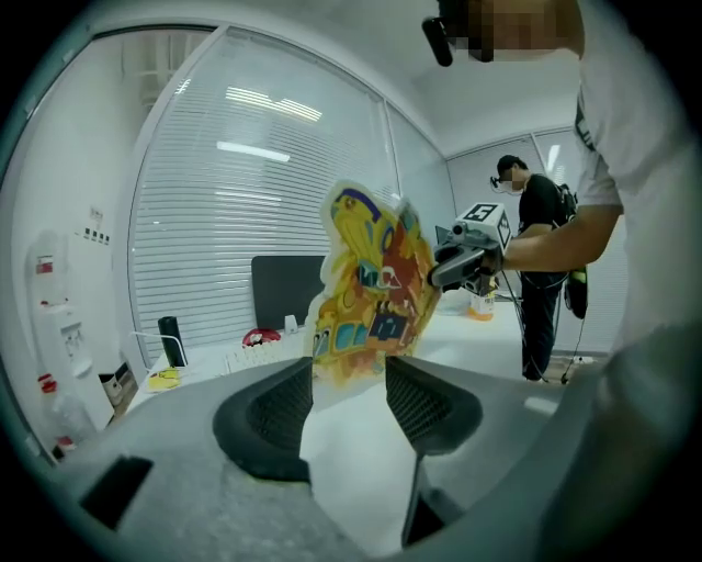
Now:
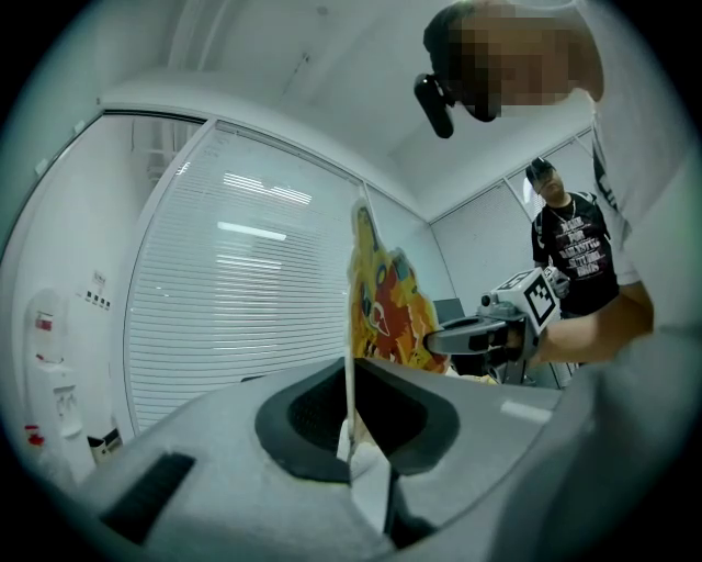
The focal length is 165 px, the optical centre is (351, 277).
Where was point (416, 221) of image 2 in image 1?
[433, 153]
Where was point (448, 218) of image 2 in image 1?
[465, 158]
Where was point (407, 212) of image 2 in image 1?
[424, 142]
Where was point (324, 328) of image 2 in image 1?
hidden
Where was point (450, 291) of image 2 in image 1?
hidden
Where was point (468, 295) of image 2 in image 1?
hidden
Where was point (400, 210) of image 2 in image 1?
[418, 137]
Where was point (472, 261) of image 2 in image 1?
hidden
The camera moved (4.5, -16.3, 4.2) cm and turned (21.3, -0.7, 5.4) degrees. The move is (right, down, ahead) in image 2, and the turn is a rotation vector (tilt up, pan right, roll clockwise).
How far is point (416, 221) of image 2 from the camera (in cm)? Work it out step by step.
Match in image 1: (433, 153)
Lens distortion: too large to triangulate
Depth ≈ 190.4 cm
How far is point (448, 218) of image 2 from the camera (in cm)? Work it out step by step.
Match in image 1: (465, 158)
Lens distortion: too large to triangulate
Depth ≈ 196.4 cm
